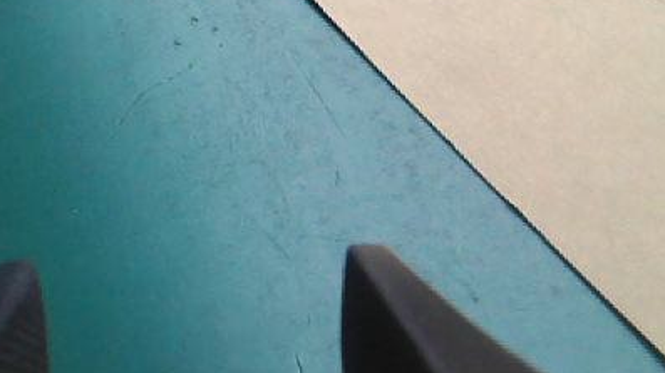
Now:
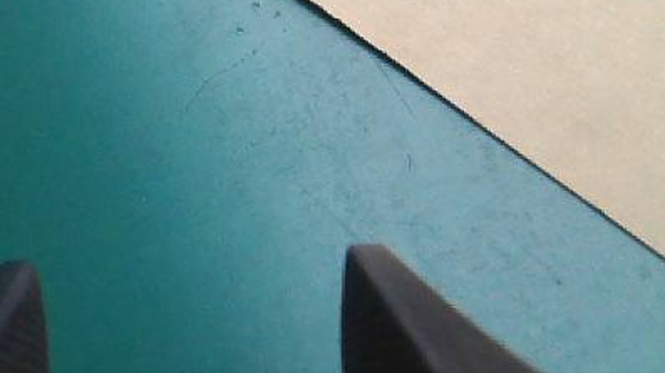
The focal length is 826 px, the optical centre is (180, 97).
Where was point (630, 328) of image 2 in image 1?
[541, 344]
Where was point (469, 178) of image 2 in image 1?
[394, 195]
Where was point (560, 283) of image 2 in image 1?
[476, 300]
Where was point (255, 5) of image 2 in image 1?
[193, 20]
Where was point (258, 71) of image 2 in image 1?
[194, 85]
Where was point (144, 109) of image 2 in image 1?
[79, 120]
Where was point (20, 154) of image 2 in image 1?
out of view
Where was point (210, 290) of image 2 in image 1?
[138, 303]
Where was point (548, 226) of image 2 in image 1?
[467, 244]
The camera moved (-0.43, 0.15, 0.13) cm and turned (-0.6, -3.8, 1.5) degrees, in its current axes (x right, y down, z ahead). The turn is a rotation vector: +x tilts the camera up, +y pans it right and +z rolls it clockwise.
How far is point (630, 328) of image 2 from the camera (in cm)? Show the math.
Match in image 1: (541, 344)
Lens distortion: small
Without the rotation = (541, 344) rotated by (0.6, 3.8, -1.5) degrees = (614, 332)
Parallax in x = 614 − 630 = -16 px
Pixels from centre = 614 − 180 = 434 px
Depth = (focal length × move right − pixels from centre × move ahead) / parallax = (826 × (-0.43) − 434 × 0.13) / (-16) = (-355.18 − 56.42) / (-16) = -411.6 / (-16) = 25.7 cm
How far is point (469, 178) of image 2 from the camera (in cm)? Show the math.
Match in image 1: (394, 195)
Lens distortion: small
Without the rotation = (394, 195) rotated by (0.6, 3.8, -1.5) degrees = (456, 182)
Parallax in x = 456 − 469 = -13 px
Pixels from centre = 456 − 180 = 276 px
Depth = (focal length × move right − pixels from centre × move ahead) / parallax = (826 × (-0.43) − 276 × 0.13) / (-13) = (-355.18 − 35.88) / (-13) = -391.06 / (-13) = 30.1 cm
